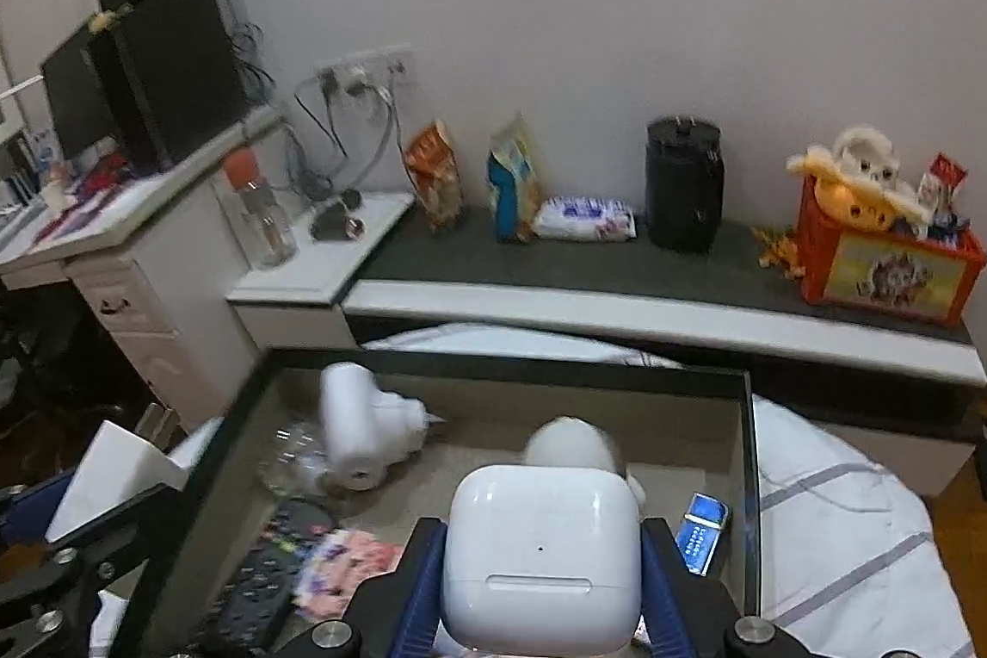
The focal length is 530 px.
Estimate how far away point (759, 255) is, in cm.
90.5
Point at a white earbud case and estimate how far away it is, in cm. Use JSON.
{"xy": [540, 562], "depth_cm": 10.2}
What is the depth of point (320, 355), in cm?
29.2
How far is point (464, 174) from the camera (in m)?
1.067
